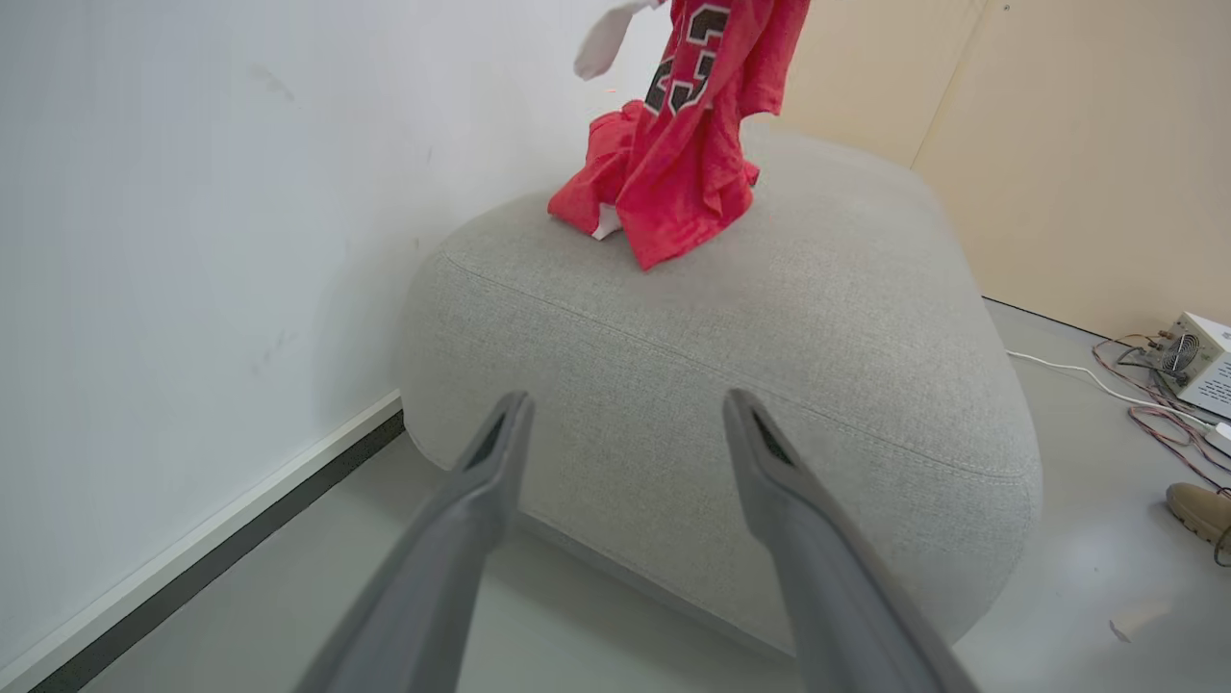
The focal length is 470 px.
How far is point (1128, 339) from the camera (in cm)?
131.8
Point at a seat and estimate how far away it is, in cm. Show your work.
Pixel: (721, 318)
Edge pixels: (459, 229), (1038, 508)
Size in the image = √((1038 − 459)² + (508 − 229)²) = 643 px
True size ≈ 50.6 cm
Depth = focal length × true size ÷ size in the image = 470 × 50.6 ÷ 643 = 37.0 cm
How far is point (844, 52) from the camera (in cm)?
127.9
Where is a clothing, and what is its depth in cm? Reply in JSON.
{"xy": [683, 155], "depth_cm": 38.1}
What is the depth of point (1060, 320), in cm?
137.7
